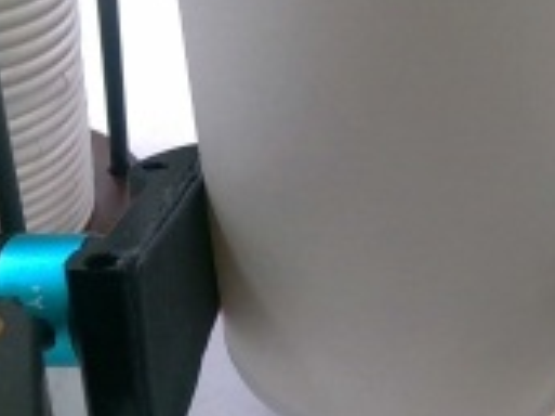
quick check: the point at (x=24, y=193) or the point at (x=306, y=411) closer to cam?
The point at (x=306, y=411) is closest.
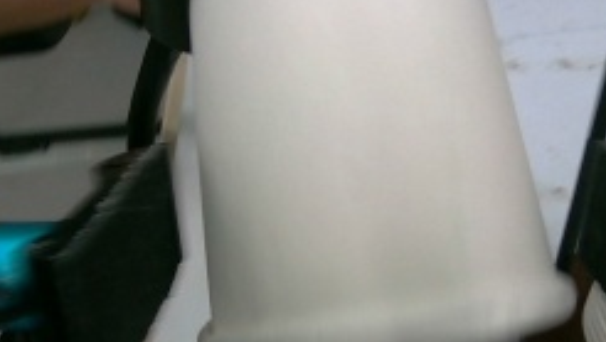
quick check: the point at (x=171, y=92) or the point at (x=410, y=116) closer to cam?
The point at (x=410, y=116) is closest.
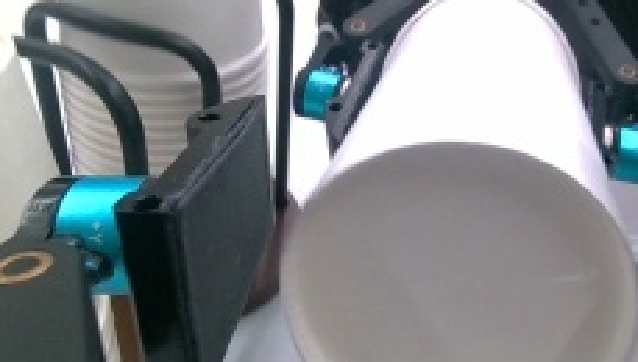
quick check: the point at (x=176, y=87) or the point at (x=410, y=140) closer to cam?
The point at (x=410, y=140) is closest.
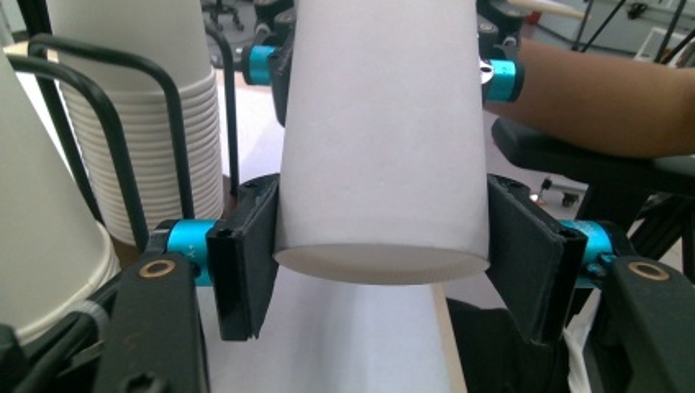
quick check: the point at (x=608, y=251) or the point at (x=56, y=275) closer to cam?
The point at (x=608, y=251) is closest.
